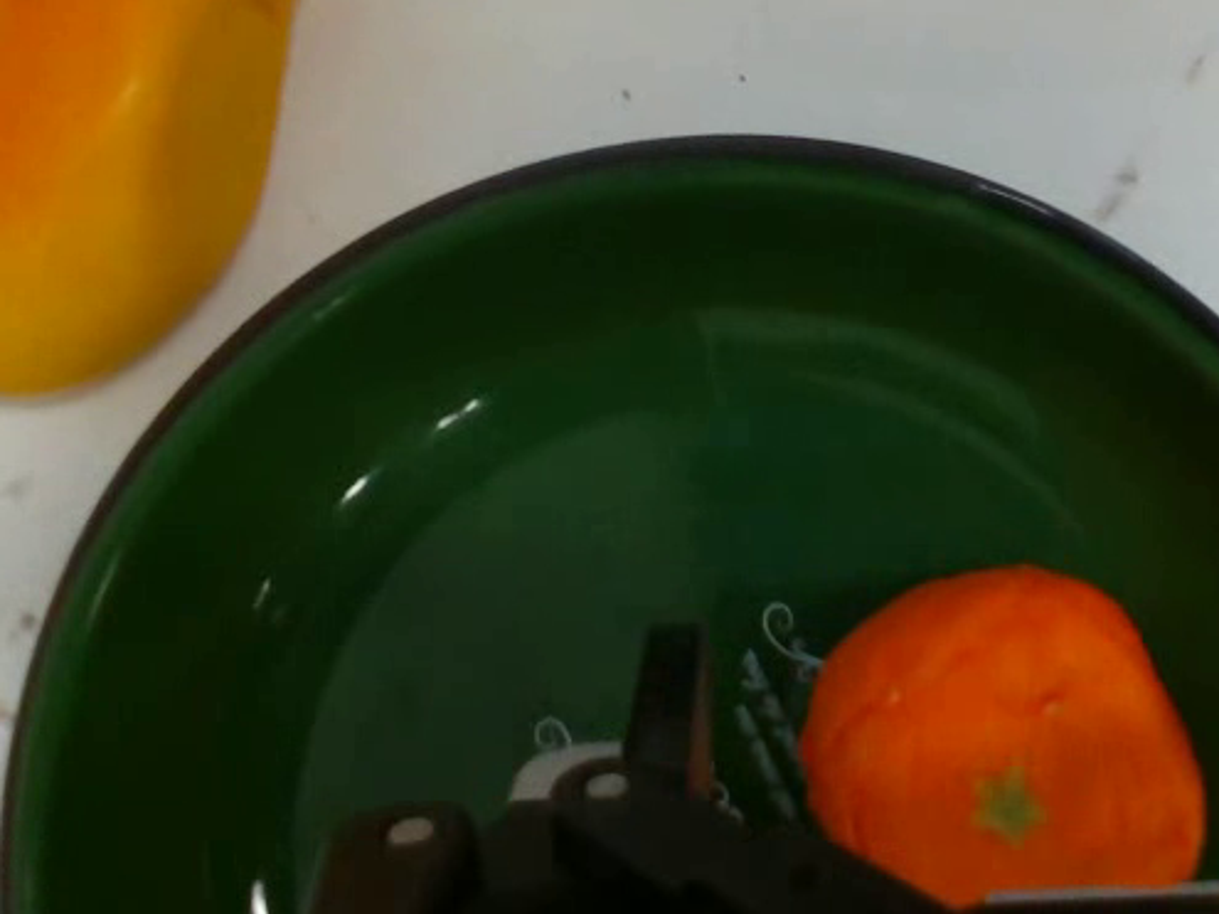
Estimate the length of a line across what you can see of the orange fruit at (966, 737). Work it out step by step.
Real size ≈ 5.6 cm
Opposite edges: (798, 755), (1178, 716)
Size in pixels = √((1178 − 798)² + (755 − 716)²) = 382 px
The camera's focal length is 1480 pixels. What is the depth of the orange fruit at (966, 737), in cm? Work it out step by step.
Distance = focal length × real size / size in pixels = 1480 × 5.6 / 382 = 21.7 cm
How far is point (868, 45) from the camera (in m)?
0.258
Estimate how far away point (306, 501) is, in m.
0.246
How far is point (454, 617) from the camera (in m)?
0.248
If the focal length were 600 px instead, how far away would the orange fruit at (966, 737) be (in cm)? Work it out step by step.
Distance = focal length × real size / size in pixels = 600 × 5.6 / 382 = 8.8 cm
